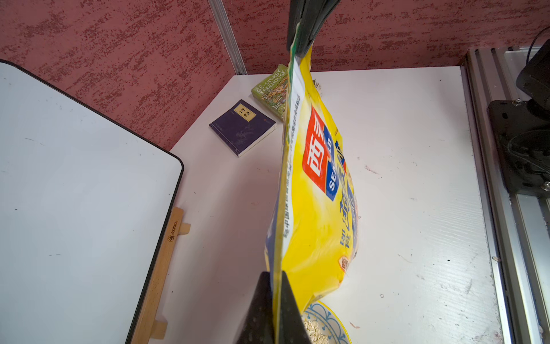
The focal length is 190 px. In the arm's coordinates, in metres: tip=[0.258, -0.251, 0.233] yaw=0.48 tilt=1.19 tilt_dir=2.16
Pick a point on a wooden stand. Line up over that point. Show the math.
Wooden stand: pixel (149, 327)
Spot straight below the gripper: (314, 319)
Gap right in the picture ≈ -0.222 m
Gap up in the picture ≈ -0.005 m
Picture right, in the arm's axes = (cos(yaw), sin(yaw)) = (cos(0.48), sin(0.48)) = (0.887, 0.462)
Picture up, in the arm's axes = (-sin(yaw), cos(yaw)) = (-0.462, 0.887)
Move = gap right × picture right + gap up × picture up = -0.222 × (0.887, 0.462) + (-0.005) × (-0.462, 0.887) = (-0.195, -0.107) m
New position = tip + move = (0.258, -0.251) + (-0.195, -0.107) = (0.063, -0.358) m
Length of the move = √((-0.195)² + (-0.107)²) = 0.222 m
Lined up already (within 0.02 m)? 0.222 ≥ 0.02, so no
